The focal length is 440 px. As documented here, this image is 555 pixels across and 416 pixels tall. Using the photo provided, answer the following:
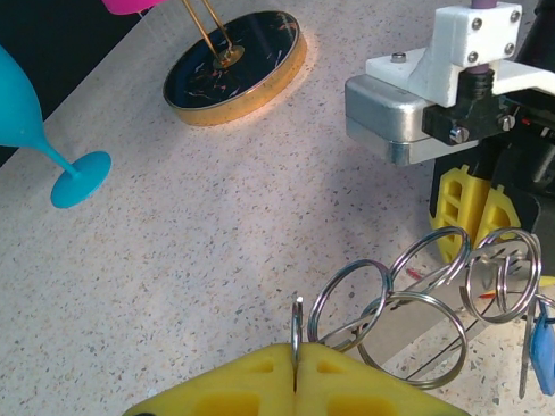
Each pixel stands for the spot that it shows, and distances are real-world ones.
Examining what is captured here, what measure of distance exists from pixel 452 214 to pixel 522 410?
0.304ft

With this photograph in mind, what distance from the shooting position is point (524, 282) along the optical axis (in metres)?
0.175

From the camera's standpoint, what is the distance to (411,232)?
0.872 feet

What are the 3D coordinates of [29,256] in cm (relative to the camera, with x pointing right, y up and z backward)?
(-23.4, -4.6, -42.1)

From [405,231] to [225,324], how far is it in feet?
0.416

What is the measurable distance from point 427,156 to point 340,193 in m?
0.156

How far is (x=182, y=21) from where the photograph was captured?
0.608 m

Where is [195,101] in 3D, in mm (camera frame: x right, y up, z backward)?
(-78, 101, -424)

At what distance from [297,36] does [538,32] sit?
0.274 meters

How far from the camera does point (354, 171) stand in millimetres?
315

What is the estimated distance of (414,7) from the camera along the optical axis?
1.324 ft

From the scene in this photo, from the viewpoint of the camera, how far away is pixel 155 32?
625 mm

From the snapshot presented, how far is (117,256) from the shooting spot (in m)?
0.367

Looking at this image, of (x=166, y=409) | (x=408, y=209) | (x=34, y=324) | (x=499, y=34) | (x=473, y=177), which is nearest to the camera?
(x=166, y=409)

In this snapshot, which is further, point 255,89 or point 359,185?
point 255,89

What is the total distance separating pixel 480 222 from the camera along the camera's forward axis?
20.3 centimetres

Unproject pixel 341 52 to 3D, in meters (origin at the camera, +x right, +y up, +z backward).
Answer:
(0.060, 0.144, -0.407)

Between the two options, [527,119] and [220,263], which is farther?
[220,263]

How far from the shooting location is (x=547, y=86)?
0.147m

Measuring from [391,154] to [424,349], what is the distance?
119 millimetres

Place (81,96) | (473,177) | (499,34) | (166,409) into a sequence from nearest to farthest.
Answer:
1. (166,409)
2. (499,34)
3. (473,177)
4. (81,96)

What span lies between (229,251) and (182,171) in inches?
4.53

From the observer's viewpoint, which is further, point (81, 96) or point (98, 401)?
point (81, 96)
